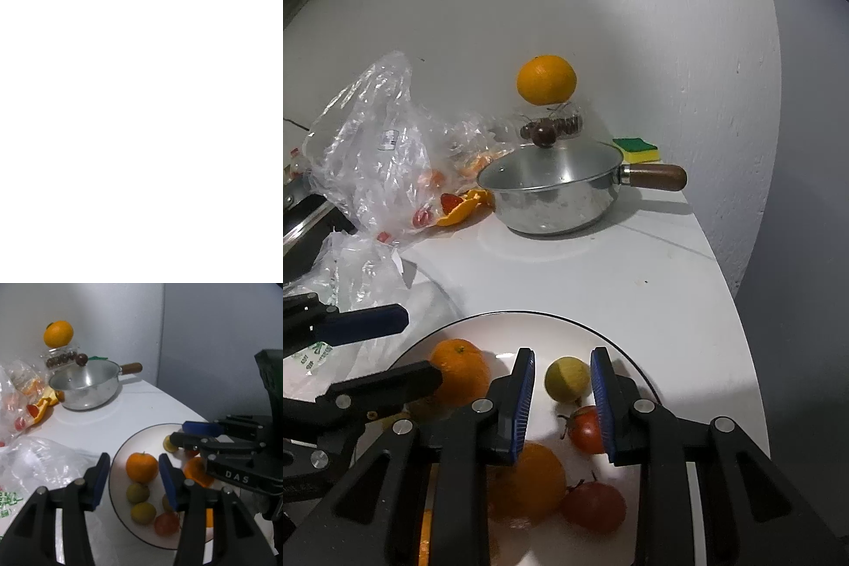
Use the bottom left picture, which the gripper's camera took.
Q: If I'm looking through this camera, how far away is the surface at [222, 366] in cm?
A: Its depth is about 37.5 centimeters.
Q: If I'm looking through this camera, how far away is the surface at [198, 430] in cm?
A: Its depth is about 16.7 centimeters.
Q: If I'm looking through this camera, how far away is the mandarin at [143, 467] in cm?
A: Its depth is about 14.2 centimeters.
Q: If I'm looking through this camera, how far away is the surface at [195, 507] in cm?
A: Its depth is about 5.4 centimeters.
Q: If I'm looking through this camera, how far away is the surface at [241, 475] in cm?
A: Its depth is about 7.1 centimeters.
